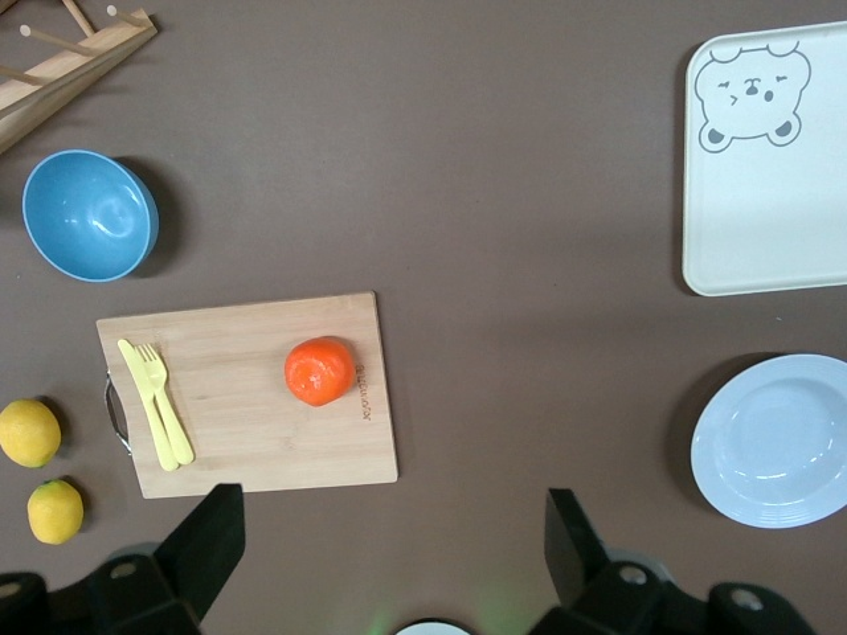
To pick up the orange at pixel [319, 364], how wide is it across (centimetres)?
7.5 cm
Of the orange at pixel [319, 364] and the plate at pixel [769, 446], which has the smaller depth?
the orange
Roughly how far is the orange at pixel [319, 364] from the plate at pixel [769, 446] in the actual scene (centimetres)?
54.1 cm
